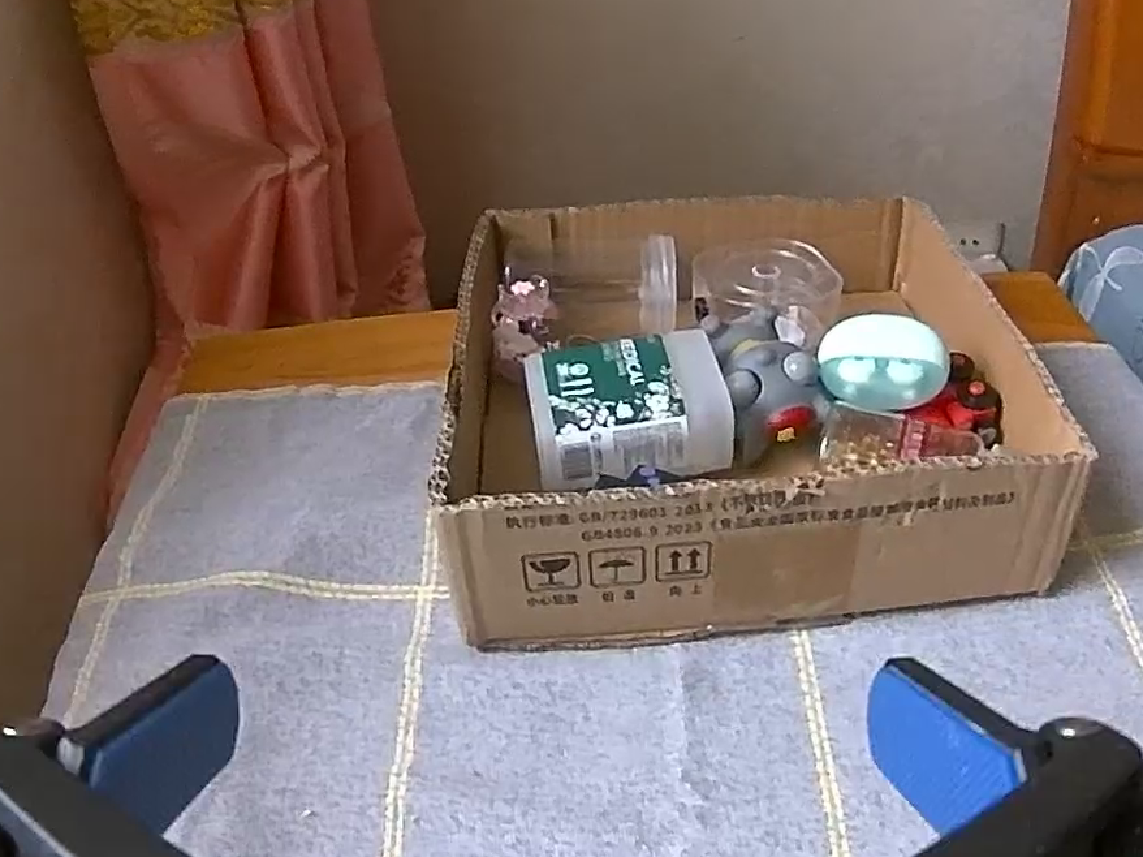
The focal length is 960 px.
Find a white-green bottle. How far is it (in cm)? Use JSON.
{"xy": [625, 409], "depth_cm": 37.5}
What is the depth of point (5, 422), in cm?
61.0
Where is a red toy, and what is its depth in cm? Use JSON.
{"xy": [957, 409], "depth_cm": 38.6}
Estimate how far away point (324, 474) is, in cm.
43.9
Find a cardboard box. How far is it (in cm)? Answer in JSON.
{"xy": [762, 572], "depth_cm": 32.2}
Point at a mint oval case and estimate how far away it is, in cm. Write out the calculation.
Pixel: (885, 360)
Opposite edges: (884, 314), (884, 416)
Span in pixels = 416 - 314 = 102 px
True span: about 4.4 cm
Distance from the camera = focal length * true span / span in pixels = 960 * 4.4 / 102 = 41.4 cm
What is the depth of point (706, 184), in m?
1.04
